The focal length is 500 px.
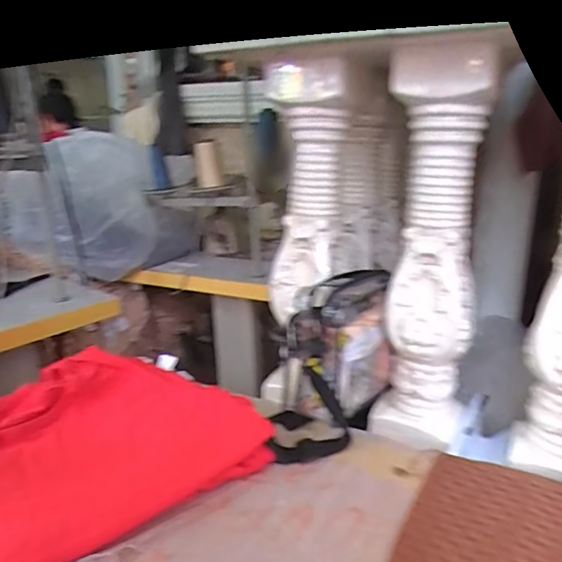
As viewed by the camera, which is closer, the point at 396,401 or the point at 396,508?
the point at 396,508

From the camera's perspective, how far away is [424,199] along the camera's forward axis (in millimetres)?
704

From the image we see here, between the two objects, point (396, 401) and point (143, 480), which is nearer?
point (143, 480)

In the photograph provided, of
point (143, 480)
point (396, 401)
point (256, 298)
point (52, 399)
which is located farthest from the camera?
point (256, 298)

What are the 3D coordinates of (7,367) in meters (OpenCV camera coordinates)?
(-0.705, 0.223, 1.285)

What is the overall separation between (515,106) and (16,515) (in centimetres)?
119.5

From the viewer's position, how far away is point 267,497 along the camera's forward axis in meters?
0.593

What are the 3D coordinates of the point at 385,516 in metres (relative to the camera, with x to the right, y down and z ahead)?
(0.116, 0.261, 0.554)

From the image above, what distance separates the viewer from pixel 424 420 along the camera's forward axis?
2.555 ft

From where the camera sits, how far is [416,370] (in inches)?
29.76

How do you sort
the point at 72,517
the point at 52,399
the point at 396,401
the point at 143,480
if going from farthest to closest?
the point at 396,401
the point at 52,399
the point at 143,480
the point at 72,517

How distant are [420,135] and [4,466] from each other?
26.66 inches

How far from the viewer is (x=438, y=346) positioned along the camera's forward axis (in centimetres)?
71.4

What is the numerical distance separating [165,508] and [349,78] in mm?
617

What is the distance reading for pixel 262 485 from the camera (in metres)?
0.615

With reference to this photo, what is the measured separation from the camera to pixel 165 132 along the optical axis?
2.023 meters

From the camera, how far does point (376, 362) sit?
81.5 cm

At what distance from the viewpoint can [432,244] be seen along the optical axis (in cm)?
69.6

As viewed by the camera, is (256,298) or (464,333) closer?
(464,333)

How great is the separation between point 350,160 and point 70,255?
0.661 metres

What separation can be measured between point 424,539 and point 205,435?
28.0 centimetres

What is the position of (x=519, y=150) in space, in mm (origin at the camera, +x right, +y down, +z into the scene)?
(515, -282, 1076)

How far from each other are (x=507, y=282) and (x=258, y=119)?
72.0 cm
